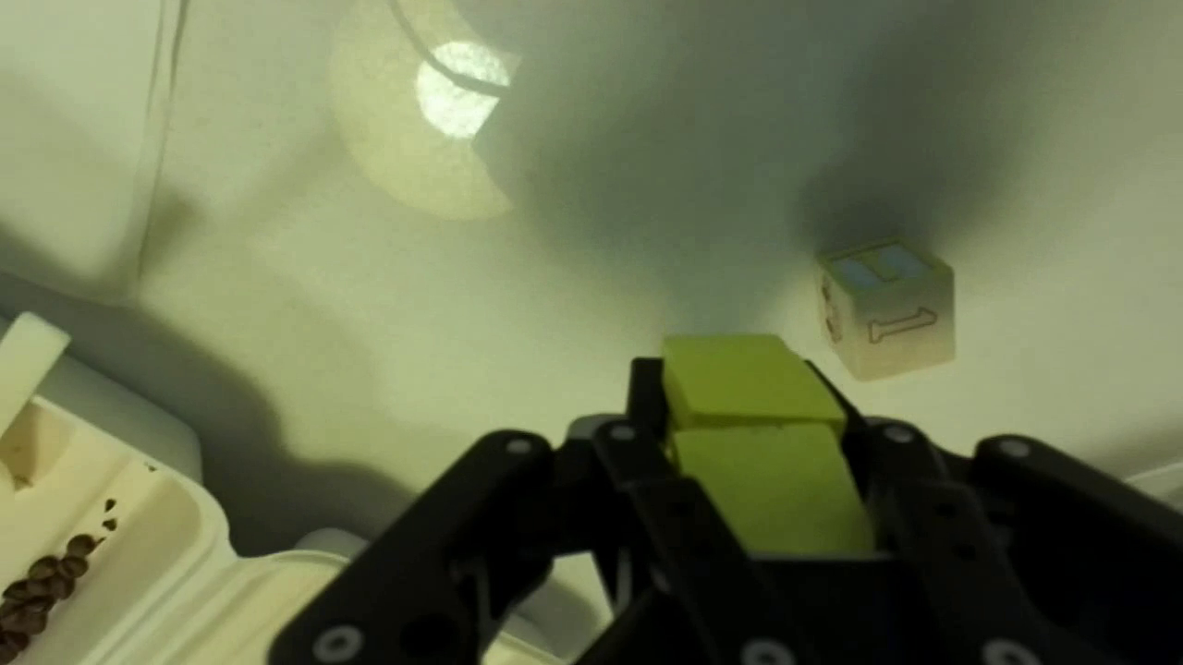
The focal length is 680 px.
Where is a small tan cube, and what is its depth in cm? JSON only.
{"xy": [886, 314], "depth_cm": 19.0}
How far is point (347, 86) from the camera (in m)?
0.179
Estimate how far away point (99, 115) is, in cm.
17.8
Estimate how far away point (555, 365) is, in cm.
22.8
